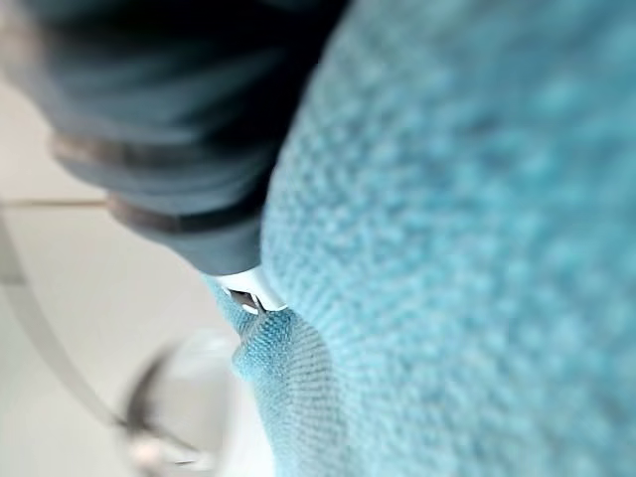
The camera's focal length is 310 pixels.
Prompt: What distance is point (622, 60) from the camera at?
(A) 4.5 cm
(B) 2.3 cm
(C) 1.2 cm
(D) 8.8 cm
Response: B

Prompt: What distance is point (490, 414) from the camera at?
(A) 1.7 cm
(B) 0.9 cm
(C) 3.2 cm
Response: C

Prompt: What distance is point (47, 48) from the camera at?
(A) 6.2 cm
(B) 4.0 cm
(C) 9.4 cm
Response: B

